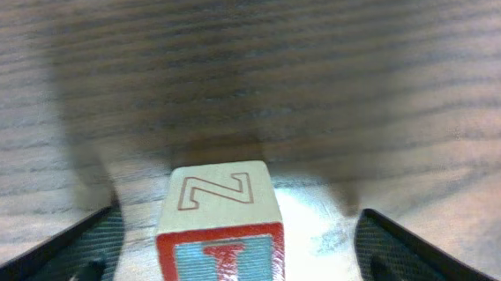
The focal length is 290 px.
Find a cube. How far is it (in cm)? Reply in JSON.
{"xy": [220, 233], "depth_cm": 6.4}
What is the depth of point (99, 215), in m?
0.084
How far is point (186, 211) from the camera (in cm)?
6.9
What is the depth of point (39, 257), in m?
0.061
